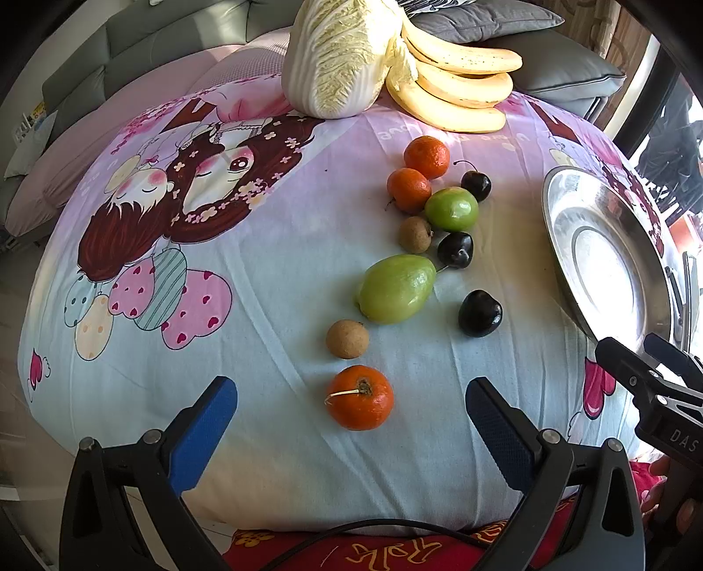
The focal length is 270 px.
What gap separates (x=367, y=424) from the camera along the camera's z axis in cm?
13.1

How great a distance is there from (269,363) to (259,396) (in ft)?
0.073

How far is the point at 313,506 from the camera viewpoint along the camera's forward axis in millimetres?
128

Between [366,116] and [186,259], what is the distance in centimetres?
23.7

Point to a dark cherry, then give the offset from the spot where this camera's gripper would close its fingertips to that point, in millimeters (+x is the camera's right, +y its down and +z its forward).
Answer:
(480, 313), offset (81, -28, 24)

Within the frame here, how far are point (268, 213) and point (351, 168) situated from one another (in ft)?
0.272

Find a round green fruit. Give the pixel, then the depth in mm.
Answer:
(451, 209), 168 mm

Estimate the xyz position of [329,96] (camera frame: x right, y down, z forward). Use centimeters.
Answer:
(-2.1, -20.7, 21.2)

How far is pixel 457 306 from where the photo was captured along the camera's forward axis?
0.174 m

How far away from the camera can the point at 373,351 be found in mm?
166

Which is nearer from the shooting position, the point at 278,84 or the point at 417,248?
the point at 417,248

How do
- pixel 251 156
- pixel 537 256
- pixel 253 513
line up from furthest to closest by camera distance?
pixel 251 156 → pixel 537 256 → pixel 253 513

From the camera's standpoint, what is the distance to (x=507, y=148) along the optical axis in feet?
0.769

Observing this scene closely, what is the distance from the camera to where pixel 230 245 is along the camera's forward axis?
0.640 feet

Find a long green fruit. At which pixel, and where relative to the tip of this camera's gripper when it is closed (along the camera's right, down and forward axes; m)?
(396, 289), offset (0.027, -0.042, 0.020)

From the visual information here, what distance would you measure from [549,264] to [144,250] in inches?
14.46

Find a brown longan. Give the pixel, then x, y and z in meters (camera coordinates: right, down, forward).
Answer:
[347,338], at (-0.001, 0.021, 0.150)

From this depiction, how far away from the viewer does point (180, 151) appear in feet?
0.775

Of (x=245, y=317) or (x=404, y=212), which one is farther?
(x=404, y=212)

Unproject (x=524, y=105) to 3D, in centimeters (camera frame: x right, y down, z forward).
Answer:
(29.7, -33.5, 29.2)

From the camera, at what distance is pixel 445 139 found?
0.240 metres
